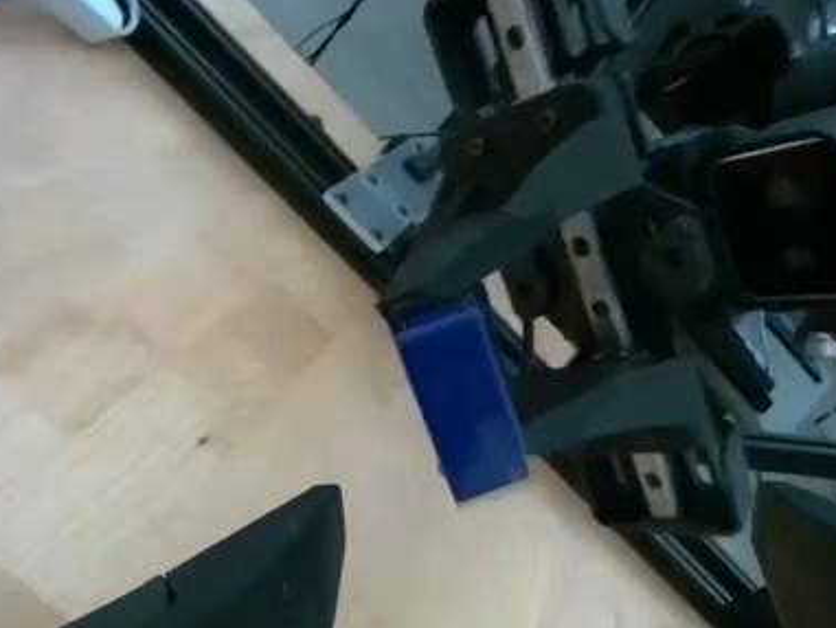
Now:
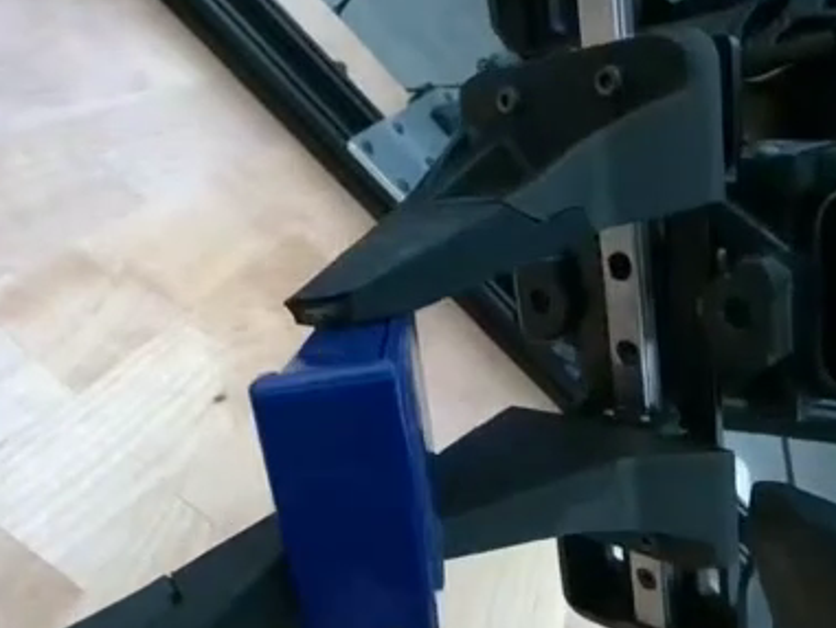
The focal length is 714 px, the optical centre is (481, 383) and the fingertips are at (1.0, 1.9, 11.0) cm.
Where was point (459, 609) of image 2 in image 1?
out of view
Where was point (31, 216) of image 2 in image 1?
[27, 272]
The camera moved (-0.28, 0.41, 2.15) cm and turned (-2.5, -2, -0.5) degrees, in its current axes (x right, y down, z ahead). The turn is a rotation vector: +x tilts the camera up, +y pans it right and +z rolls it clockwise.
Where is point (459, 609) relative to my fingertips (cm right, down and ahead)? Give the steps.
Match in image 1: out of view, so can't triangulate
Depth by eye ≈ 31.4 cm
Right of the camera = (x − centre x) × depth / focal length = (459 − 481) × 31.4 / 714 = -1.0 cm
Down from the camera = (y − centre y) × depth / focal length = (609 − 383) × 31.4 / 714 = 9.9 cm
Offset = (right, down, depth) − fingertips = (-1.0, 9.9, 31.4) − (1.0, 1.9, 11.0) = (-2.0, 8.0, 20.4) cm
If I closed now, would that point be between the fingertips? no
